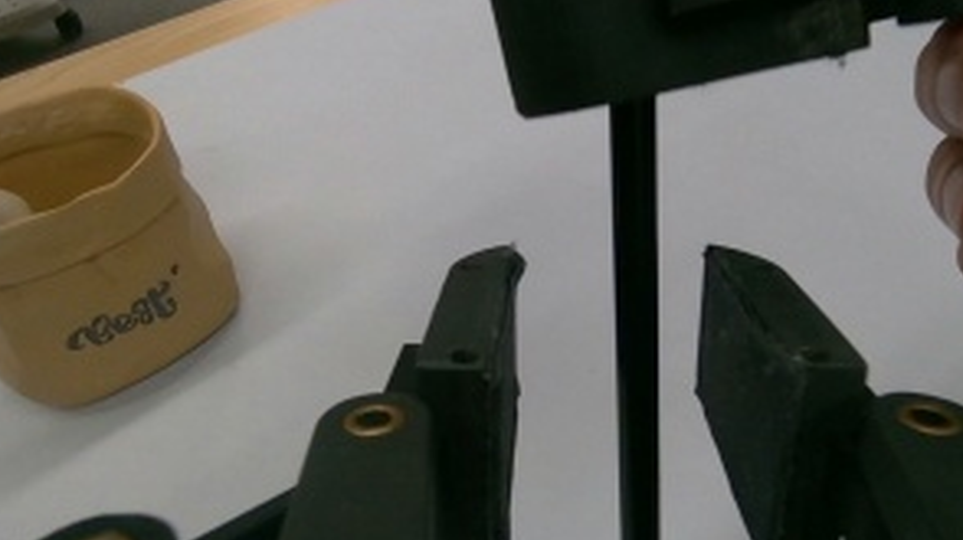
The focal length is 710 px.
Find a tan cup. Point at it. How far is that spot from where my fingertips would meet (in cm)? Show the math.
Where the fingertips would meet: pixel (599, 311), depth ≈ 11.4 cm
Tan cup: pixel (96, 292), depth ≈ 21.5 cm
Ahead = object depth - fingertip depth = 21.5 - 11.4 = 10.1 cm
Right of the fingertips ≈ -14.4 cm
Down from the fingertips ≈ 0.1 cm
Straight-line distance = √(ahead² + right² + down²) = √(10.1² + (-14.4)² + 0.1²) = 17.6 cm
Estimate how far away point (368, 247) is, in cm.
29.0
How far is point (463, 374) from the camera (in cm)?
7.9
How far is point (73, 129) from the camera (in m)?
0.24
